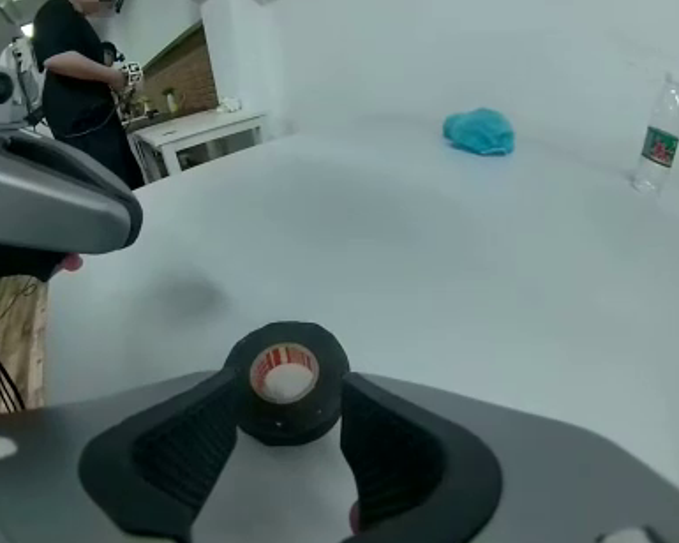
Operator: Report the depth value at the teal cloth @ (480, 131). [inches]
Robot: It's about 18.4 inches away.
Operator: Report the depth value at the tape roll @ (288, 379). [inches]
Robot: It's about 6.0 inches away.
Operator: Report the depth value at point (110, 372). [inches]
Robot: It's about 6.0 inches away.
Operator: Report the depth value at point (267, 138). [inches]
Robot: It's about 48.5 inches away.
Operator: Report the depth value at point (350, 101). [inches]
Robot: It's about 40.1 inches away.
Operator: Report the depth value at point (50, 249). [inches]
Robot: It's about 2.8 inches away.
